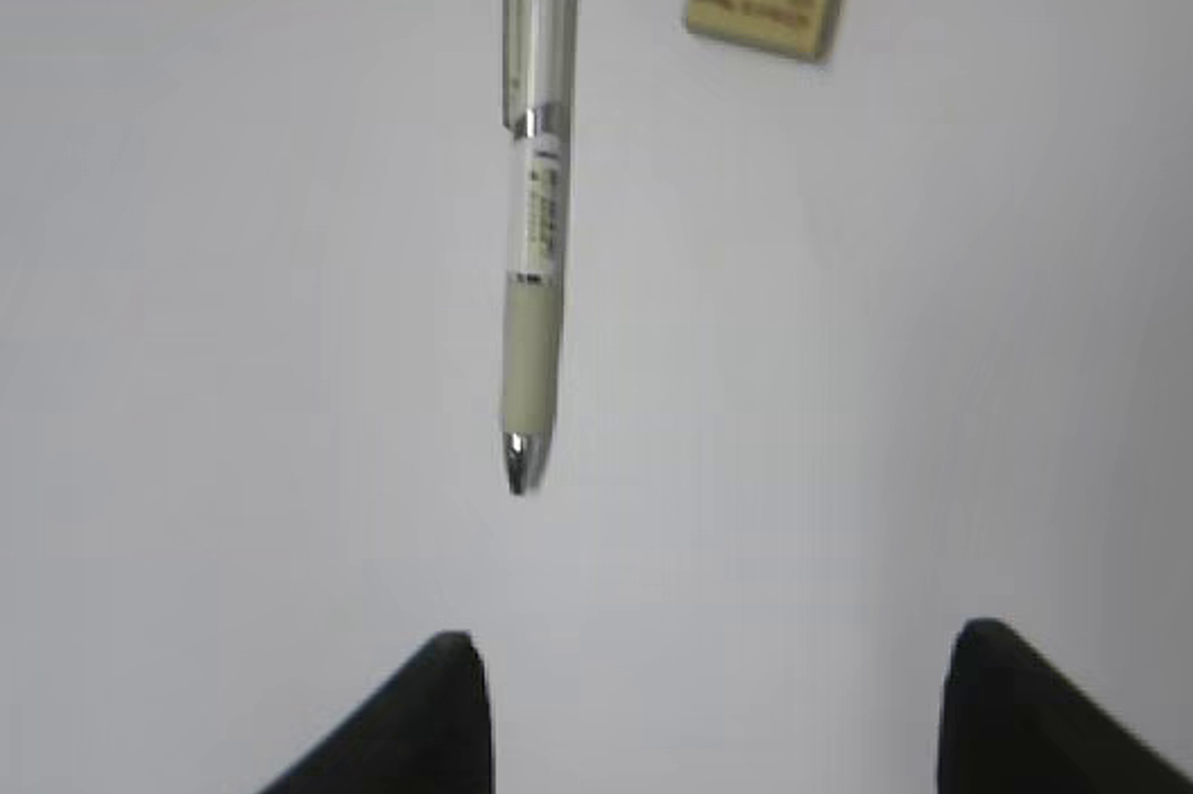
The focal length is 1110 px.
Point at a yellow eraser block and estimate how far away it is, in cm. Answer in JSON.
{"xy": [777, 14], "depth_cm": 24.5}
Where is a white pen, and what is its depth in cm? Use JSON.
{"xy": [535, 143], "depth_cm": 26.4}
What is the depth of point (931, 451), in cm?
26.5
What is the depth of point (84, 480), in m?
0.293
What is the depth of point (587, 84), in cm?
26.3
